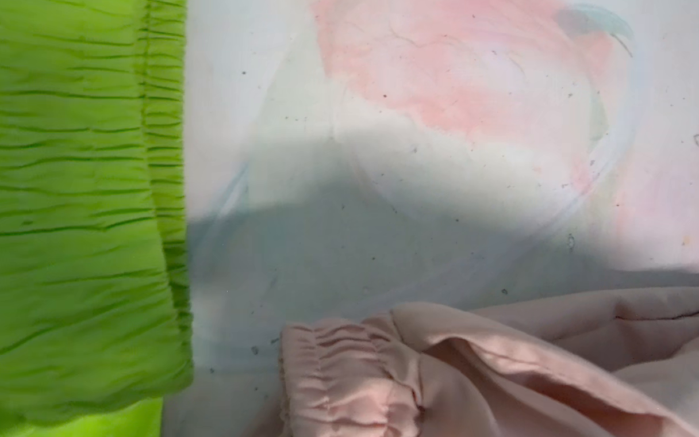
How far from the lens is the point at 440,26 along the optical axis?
0.192 m

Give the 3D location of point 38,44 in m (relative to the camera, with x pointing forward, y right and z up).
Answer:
(0.093, -0.080, 0.042)

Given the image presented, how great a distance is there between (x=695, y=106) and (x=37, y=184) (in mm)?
335

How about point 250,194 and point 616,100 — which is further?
point 616,100

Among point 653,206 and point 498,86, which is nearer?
point 498,86

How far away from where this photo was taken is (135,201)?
0.350 feet

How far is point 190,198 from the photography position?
0.474ft

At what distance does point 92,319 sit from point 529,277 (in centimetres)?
19.4

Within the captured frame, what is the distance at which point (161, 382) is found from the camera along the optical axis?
4.09 inches

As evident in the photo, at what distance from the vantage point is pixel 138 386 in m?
0.102

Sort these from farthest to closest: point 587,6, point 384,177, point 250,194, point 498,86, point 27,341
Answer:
point 587,6 > point 498,86 > point 384,177 > point 250,194 > point 27,341

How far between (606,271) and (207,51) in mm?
229

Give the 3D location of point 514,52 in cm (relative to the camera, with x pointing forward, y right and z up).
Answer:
(20.8, 8.1, 7.7)

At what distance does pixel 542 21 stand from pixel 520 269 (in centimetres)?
12.0

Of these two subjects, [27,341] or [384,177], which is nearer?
[27,341]

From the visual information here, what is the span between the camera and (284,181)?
0.159m

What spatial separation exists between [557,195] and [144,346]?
8.09 inches

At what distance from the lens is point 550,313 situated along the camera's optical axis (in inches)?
7.98

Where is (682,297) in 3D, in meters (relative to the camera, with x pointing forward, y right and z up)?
(0.234, 0.183, -0.042)

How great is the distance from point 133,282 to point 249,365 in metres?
0.065

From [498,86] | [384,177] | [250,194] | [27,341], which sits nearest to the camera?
[27,341]

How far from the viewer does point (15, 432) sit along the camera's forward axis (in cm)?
9.6

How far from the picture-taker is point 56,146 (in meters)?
0.097
